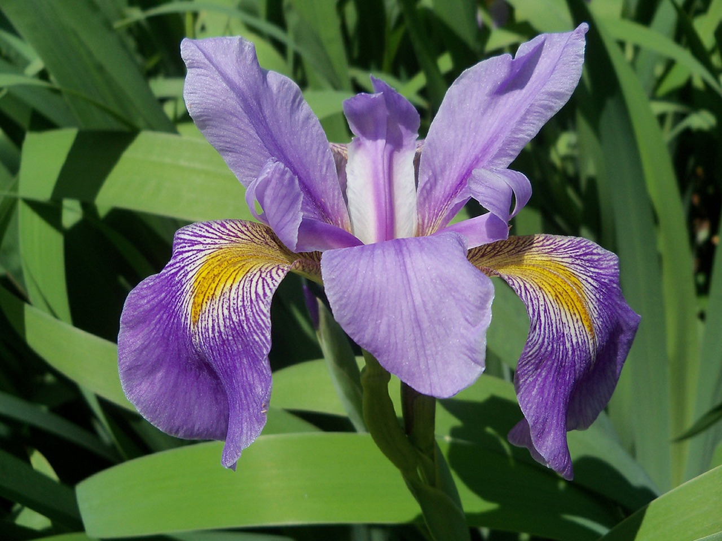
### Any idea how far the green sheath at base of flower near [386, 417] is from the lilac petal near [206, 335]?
approx. 3.9 cm

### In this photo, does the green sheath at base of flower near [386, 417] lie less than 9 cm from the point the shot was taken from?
no

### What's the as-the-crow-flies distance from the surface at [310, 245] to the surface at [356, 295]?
approx. 3.0 cm

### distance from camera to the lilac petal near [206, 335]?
approx. 18.0 cm

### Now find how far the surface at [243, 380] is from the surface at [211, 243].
approx. 3.4 cm

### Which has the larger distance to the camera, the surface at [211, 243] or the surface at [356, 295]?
the surface at [211, 243]

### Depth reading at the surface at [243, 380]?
approx. 17.5 cm

